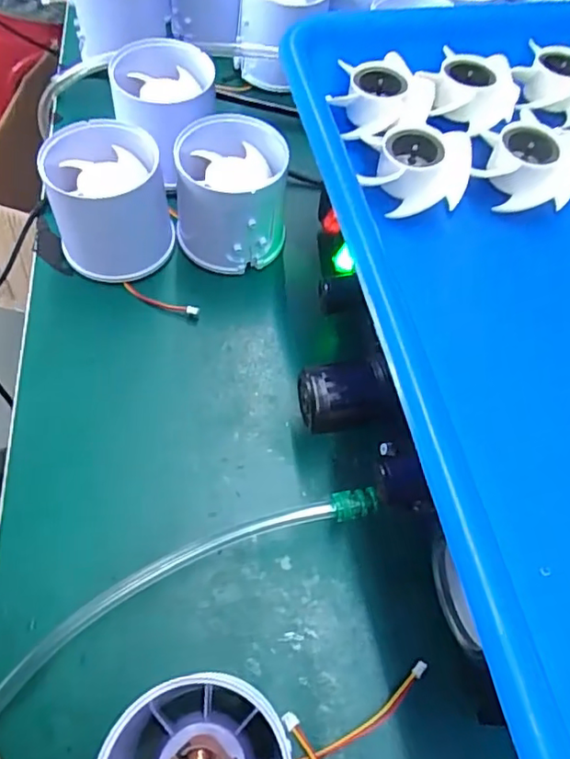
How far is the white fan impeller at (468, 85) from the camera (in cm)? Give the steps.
Edges: (417, 72), (512, 72)
Physical span: about 4.2 cm
Span in the image = 512 - 417 = 95 px
Focal length: about 580 px
Depth = focal length * physical span / span in the image = 580 * 4.2 / 95 = 25.6 cm
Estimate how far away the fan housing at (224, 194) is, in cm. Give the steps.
Edges: (231, 113), (231, 275)
Physical span: about 7.9 cm
Span in the image = 275 - 113 = 162 px
Depth = focal length * physical span / span in the image = 580 * 7.9 / 162 = 28.3 cm
